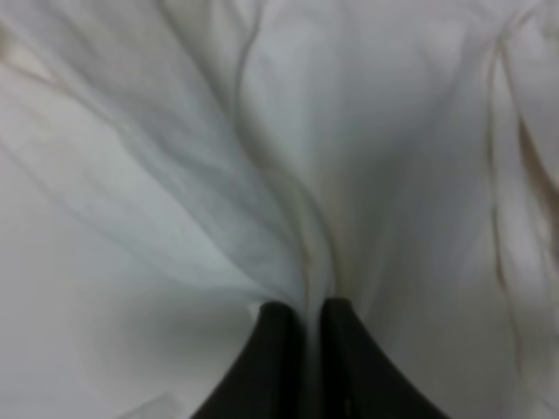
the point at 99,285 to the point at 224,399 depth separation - 0.069 m
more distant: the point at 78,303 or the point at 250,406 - the point at 78,303
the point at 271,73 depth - 0.166 m
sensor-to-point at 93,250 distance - 0.152 m
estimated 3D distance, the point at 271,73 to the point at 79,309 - 0.090 m
